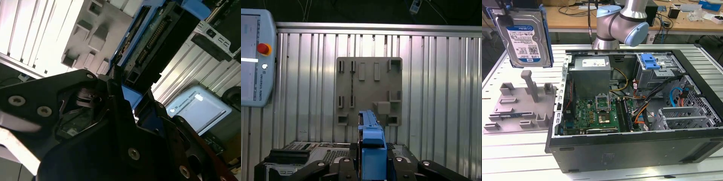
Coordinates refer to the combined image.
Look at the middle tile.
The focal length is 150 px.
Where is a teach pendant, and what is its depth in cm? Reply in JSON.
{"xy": [254, 56], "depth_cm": 45.4}
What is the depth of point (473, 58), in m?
0.478
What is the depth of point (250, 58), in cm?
45.5
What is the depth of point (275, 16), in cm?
136.3
